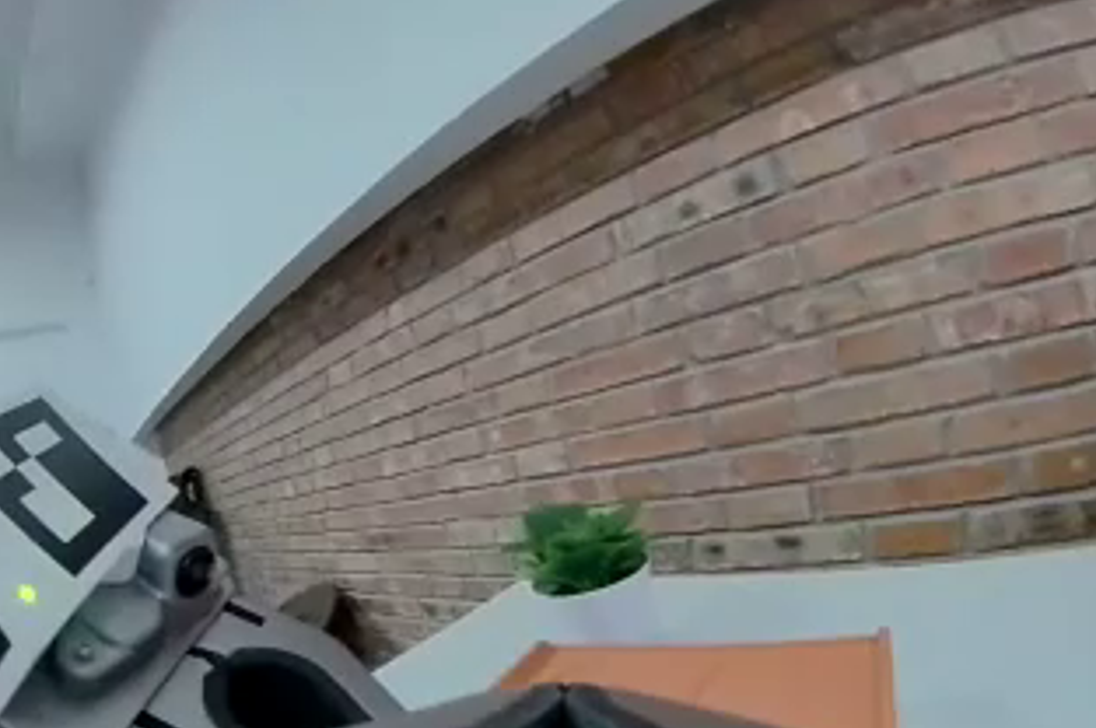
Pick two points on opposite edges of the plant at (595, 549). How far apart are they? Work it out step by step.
Real size: about 11.8 cm
Endpoints: (512, 549), (646, 549)
Apparent size = 646 - 512 = 134 px
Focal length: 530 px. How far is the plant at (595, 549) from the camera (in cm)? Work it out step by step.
Depth = focal length * real size / apparent size = 530 * 11.8 / 134 = 46.7 cm
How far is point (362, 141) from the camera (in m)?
0.837
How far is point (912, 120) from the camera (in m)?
0.494
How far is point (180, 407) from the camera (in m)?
2.148
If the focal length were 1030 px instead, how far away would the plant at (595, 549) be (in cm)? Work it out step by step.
Depth = focal length * real size / apparent size = 1030 * 11.8 / 134 = 90.7 cm
